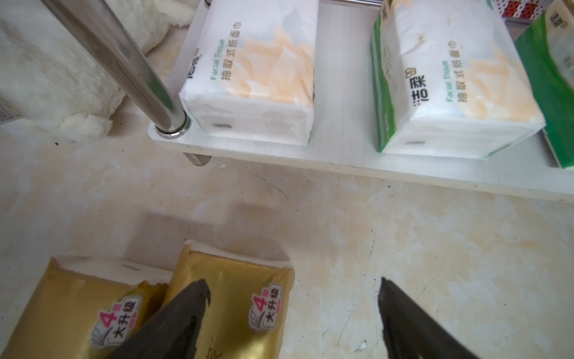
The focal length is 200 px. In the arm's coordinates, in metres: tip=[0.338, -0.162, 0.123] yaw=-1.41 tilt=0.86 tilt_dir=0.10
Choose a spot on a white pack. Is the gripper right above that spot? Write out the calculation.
White pack: pixel (246, 95)
Spot straight below the gripper: (286, 283)
Error right in the image ≈ -0.028 m
Error up in the image ≈ 0.104 m
Image right, in the arm's axes = (cos(yaw), sin(yaw)) = (cos(-1.41), sin(-1.41)) = (0.160, -0.987)
Image up, in the arm's axes = (-sin(yaw), cos(yaw)) = (0.987, 0.160)
Move = error right × image right + error up × image up = -0.028 × (0.160, -0.987) + 0.104 × (0.987, 0.160) = (0.098, 0.044) m
Target = tip + move = (0.338, -0.162) + (0.098, 0.044) = (0.436, -0.118) m
Distance to move = √(0.098² + 0.044²) = 0.107 m
Lined up (within 0.02 m)? 0.107 ≥ 0.02, so no
